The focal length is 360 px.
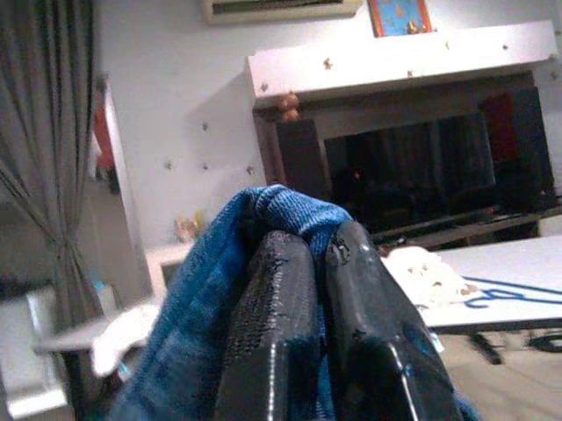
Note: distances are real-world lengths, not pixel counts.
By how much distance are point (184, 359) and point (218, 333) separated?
0.011 metres

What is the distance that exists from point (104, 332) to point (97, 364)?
0.504ft

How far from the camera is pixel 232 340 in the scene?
6.4 cm

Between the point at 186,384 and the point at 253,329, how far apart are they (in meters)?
0.046

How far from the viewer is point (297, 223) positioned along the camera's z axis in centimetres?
8.8

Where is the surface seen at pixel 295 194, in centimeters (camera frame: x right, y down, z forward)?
(0.3, -0.4, 9.6)

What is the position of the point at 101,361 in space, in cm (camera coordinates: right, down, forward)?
(-43.9, 37.2, 86.0)

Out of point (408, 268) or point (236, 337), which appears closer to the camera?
point (236, 337)

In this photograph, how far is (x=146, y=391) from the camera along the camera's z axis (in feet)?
0.307

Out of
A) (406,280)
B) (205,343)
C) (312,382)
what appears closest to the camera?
(312,382)

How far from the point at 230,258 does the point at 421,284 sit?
32.14 inches

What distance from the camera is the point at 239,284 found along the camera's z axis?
9.7 centimetres

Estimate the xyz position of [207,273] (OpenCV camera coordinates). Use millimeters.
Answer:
(-20, 17, 96)

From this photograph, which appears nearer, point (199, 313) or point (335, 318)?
point (335, 318)

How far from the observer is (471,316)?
0.665m

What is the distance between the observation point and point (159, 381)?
0.093 metres

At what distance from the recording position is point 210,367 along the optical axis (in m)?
0.094

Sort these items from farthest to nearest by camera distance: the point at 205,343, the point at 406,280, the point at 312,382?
the point at 406,280
the point at 205,343
the point at 312,382

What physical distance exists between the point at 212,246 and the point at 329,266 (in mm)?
35

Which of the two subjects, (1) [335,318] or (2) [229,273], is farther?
(2) [229,273]

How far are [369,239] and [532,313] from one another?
0.712 m

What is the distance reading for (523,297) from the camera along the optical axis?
70.9 centimetres

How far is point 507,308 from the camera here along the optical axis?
0.671m
